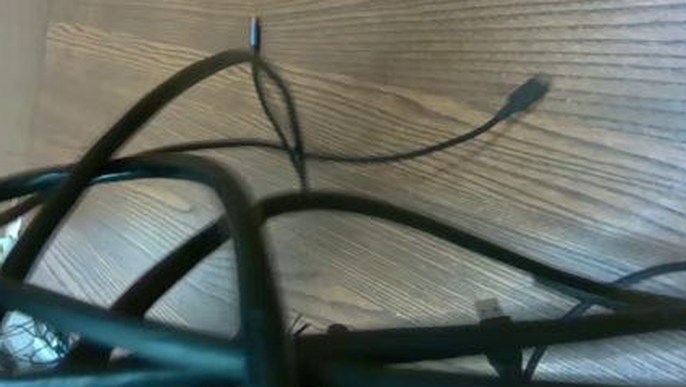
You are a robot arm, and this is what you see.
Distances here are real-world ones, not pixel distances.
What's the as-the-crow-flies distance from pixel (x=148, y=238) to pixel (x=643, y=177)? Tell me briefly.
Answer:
I get 50.9 centimeters.
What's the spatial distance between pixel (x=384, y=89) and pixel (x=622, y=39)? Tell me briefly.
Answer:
Somewhere around 16.3 centimeters.
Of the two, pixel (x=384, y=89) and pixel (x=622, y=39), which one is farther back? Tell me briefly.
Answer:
Pixel (x=384, y=89) is further.
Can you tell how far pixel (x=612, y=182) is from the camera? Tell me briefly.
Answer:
I'd say 30.7 centimeters.
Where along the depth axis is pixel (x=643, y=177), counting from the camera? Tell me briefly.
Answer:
I'd estimate 29.7 centimeters.
